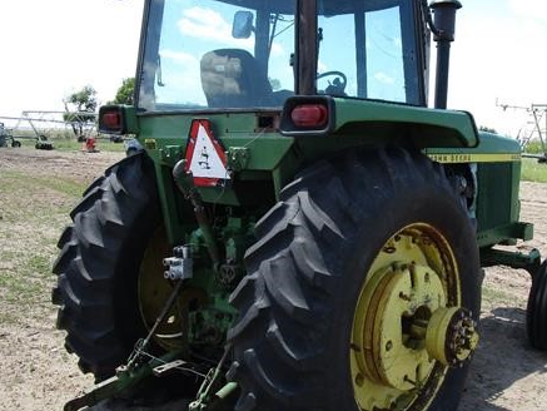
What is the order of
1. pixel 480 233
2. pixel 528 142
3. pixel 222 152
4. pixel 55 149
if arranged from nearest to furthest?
pixel 222 152 < pixel 480 233 < pixel 528 142 < pixel 55 149

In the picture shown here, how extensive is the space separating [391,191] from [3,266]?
5582 millimetres

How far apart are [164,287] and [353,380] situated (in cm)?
149

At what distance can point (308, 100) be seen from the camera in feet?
8.11

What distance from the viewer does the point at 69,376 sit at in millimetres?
4148

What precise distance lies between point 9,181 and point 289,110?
15.3 m

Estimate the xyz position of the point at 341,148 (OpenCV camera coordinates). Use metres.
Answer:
(0.32, -0.27, 2.96)

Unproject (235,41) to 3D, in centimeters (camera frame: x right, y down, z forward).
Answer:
(-19, -85, 328)

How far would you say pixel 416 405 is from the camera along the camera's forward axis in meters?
3.10

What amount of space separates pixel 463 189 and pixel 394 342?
1.92 m

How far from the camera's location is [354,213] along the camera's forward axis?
2.55 meters

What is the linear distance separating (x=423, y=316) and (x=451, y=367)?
0.39 m

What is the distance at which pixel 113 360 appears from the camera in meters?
3.49

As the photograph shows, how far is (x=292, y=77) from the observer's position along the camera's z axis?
294 cm

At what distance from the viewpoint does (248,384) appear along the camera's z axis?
245 centimetres

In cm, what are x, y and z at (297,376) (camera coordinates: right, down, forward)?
(9, 64, 241)

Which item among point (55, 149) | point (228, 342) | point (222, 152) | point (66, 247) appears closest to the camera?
point (228, 342)

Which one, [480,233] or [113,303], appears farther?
[480,233]

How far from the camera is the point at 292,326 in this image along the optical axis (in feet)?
7.90

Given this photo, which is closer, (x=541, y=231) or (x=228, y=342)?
(x=228, y=342)

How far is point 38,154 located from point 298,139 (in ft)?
92.0

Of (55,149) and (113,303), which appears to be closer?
(113,303)

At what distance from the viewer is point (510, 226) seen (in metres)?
5.34
